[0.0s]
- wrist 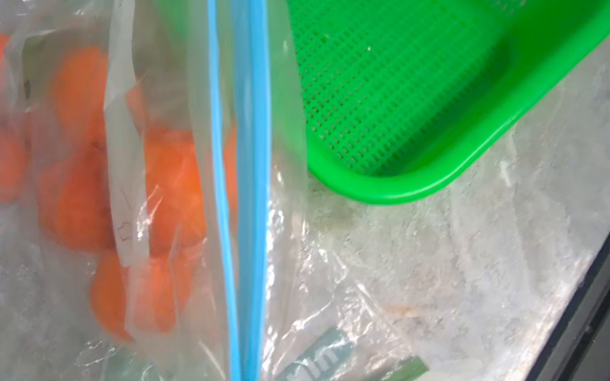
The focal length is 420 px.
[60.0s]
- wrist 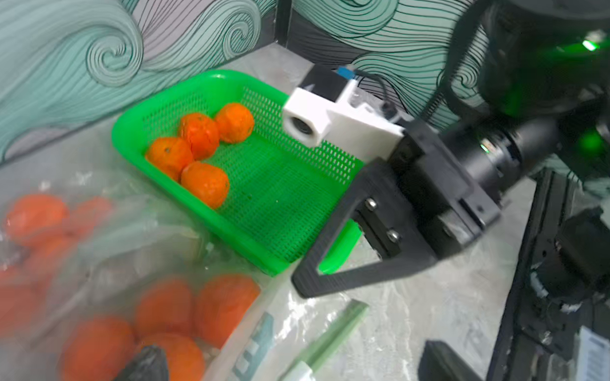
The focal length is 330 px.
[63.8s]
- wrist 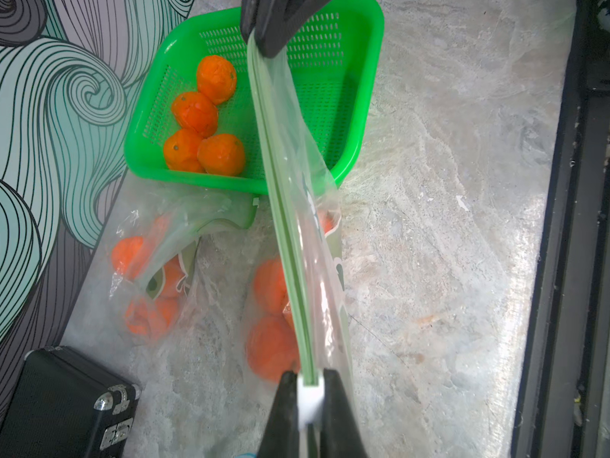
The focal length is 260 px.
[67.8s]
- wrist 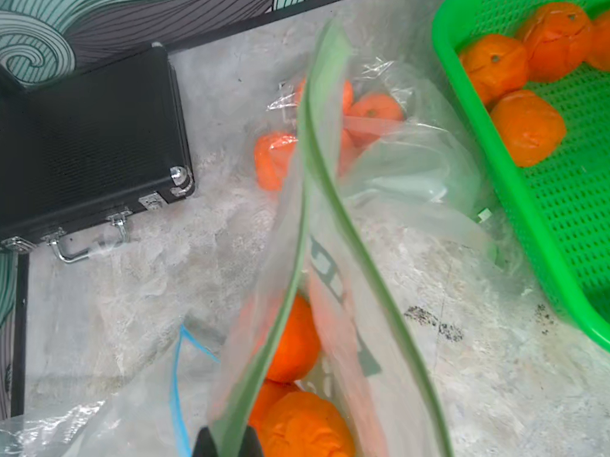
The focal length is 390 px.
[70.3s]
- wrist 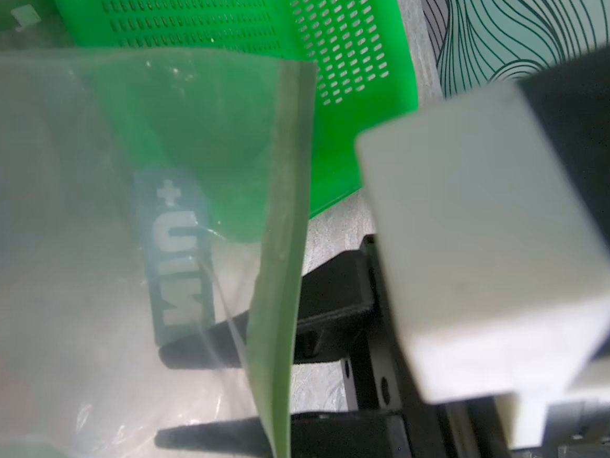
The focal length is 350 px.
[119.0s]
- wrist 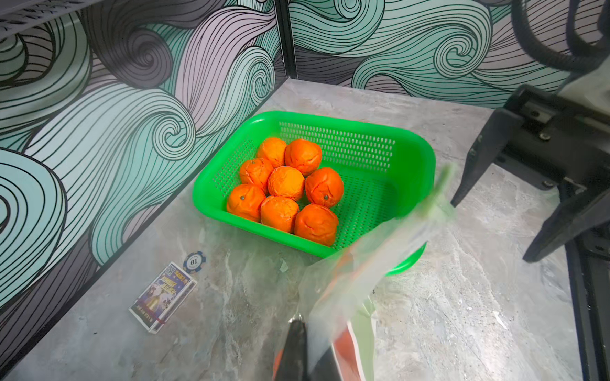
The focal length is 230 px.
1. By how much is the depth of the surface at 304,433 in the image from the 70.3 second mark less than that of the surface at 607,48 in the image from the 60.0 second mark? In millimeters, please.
59 mm.
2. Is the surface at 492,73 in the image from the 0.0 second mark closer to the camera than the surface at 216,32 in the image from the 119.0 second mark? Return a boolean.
True
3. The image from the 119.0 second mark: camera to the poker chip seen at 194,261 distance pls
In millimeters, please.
Approx. 424 mm.
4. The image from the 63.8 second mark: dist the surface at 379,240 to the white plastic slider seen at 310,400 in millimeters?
Approx. 284 mm.
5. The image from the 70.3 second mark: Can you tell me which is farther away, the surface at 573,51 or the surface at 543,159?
The surface at 573,51.
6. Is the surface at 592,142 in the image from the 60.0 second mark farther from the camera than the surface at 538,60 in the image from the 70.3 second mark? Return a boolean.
False
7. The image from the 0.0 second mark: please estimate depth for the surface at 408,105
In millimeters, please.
Approx. 404 mm.
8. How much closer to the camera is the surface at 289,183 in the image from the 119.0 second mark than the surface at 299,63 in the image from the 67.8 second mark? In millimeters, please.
137 mm.
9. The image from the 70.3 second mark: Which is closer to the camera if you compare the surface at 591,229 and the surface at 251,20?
The surface at 591,229.
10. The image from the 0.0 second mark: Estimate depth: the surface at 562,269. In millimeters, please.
Approx. 358 mm.
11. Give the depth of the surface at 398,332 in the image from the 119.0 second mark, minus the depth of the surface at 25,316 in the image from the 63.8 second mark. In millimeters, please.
-152 mm.
